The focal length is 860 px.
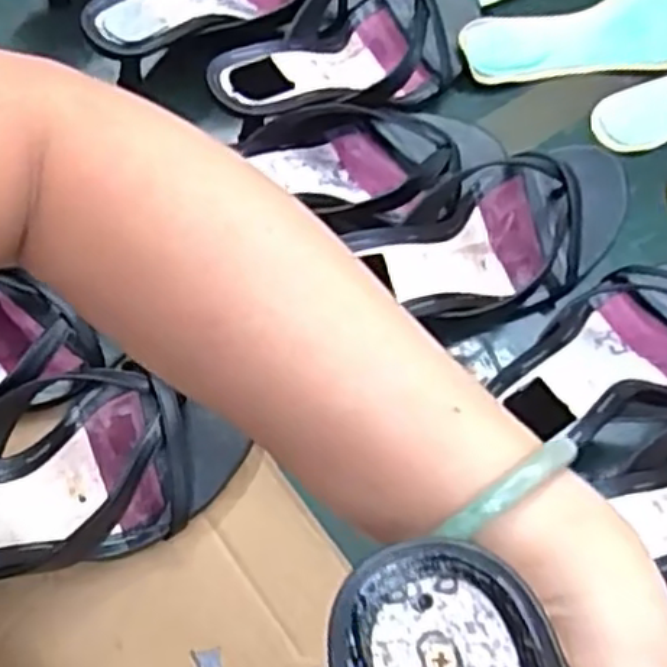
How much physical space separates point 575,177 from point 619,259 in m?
0.063

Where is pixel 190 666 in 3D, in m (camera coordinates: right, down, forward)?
(-0.070, 0.162, 0.411)

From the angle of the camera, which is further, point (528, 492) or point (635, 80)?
point (635, 80)

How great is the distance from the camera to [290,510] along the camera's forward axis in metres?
0.455

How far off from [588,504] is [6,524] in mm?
270

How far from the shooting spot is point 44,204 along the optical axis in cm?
25.0

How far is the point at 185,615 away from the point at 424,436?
9.20 inches

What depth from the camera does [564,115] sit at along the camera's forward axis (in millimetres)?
652

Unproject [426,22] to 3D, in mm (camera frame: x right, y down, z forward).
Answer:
(62, -217, 626)

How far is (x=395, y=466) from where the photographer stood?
24.1 cm

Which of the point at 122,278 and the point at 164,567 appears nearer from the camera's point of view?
the point at 122,278

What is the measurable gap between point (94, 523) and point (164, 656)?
0.079 m

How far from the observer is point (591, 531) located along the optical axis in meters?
0.236

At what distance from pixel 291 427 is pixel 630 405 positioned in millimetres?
317

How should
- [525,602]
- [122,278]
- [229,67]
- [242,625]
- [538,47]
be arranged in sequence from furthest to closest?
[538,47]
[229,67]
[242,625]
[122,278]
[525,602]

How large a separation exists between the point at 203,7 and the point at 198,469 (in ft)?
1.084

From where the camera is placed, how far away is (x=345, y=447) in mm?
245

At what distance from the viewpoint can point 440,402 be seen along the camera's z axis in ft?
0.807

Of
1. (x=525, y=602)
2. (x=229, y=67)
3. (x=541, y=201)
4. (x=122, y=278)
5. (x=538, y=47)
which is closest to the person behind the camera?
(x=525, y=602)

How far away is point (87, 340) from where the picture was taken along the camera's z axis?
17.25 inches

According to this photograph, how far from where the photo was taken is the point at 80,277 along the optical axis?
0.255 meters

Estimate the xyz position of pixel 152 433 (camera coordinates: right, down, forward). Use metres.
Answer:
(-0.089, 0.049, 0.412)

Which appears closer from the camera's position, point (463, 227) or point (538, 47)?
point (463, 227)
